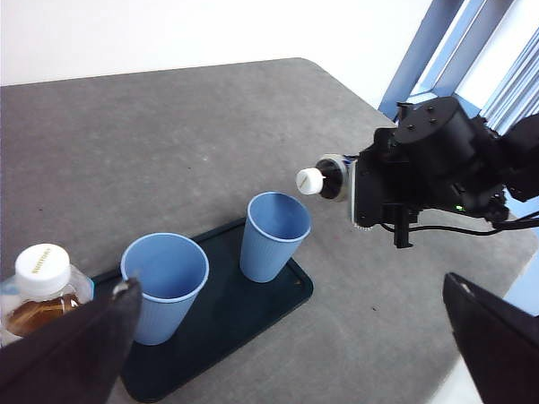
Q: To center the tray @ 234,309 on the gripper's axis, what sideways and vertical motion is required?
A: 77 millimetres to the left, then 257 millimetres down
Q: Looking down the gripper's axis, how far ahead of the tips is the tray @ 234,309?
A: 331 millimetres
